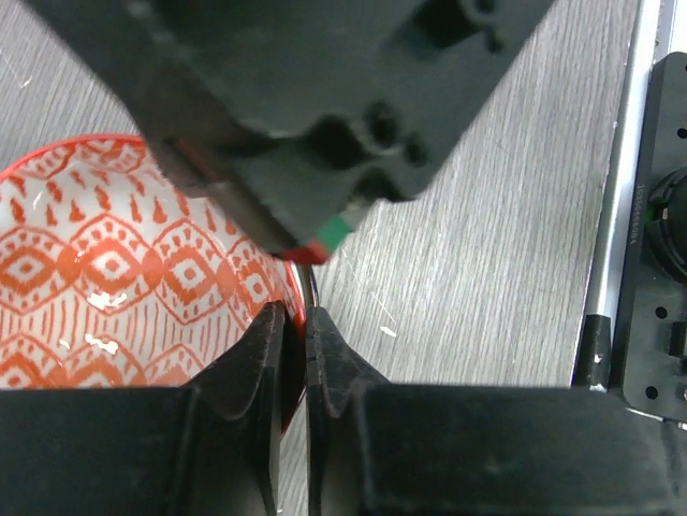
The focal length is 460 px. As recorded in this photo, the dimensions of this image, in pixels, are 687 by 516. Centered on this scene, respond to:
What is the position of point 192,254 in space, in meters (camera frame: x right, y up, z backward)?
(-0.059, 0.001, -0.177)

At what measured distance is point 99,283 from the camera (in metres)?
0.173

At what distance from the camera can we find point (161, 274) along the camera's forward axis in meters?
0.179

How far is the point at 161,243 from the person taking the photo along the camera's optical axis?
0.175 meters

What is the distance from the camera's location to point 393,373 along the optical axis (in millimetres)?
232

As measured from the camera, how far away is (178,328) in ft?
0.595

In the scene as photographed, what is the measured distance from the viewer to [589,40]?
0.285 metres

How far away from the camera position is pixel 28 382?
155mm

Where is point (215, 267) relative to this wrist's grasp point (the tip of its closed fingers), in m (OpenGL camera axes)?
(-0.033, 0.015, -0.028)

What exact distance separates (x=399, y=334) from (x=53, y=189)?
16.6 centimetres

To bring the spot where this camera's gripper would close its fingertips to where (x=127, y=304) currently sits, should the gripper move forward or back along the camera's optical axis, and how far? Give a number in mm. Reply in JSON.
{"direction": "forward", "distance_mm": 30}

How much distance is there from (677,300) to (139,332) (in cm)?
26.1

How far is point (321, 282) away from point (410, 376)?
6.4cm

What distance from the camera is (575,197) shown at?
0.868 feet

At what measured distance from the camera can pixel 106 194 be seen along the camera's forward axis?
0.161m

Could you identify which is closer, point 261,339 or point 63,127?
point 261,339

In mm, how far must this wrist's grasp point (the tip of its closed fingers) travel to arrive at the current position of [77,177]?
90

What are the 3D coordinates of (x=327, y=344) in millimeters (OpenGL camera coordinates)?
(-4, -20, -106)

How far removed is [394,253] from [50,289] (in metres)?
0.158

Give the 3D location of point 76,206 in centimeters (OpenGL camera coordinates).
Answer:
(-9.7, 1.9, -15.9)

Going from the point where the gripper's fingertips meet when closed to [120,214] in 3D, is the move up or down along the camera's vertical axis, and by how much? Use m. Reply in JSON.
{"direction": "up", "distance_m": 0.035}

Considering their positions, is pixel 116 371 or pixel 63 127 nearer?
pixel 116 371

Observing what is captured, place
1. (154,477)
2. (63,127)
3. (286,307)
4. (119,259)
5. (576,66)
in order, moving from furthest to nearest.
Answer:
(576,66) > (63,127) > (119,259) > (286,307) > (154,477)

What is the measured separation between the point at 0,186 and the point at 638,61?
0.333 m

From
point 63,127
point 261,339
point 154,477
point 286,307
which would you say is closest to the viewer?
point 154,477

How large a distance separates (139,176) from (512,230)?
18.9 cm

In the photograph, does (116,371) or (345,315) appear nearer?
(116,371)
